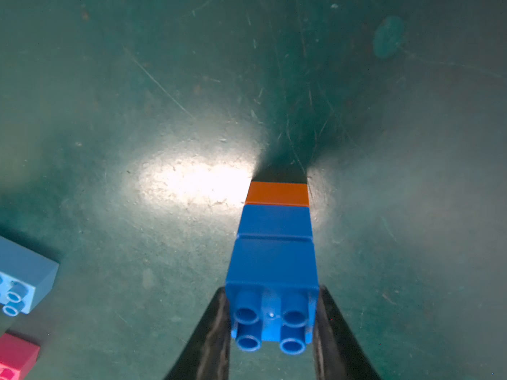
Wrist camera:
Operator: Is a gripper opening of 1 centimeter wide enough to fit around the blue square brick located at (x=272, y=287)? Answer in JSON.
Robot: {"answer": false}
Operator: If the blue square brick located at (x=272, y=287) were slid to the orange brick located at (x=265, y=193), which way would it move in the image, down or up? Answer in JSON.
Robot: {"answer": "up"}
Operator: i need to know: does the orange brick located at (x=265, y=193) go farther from the camera or closer to the camera when it's moved to the blue square brick located at (x=272, y=287)? Answer in JSON.
Robot: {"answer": "closer"}
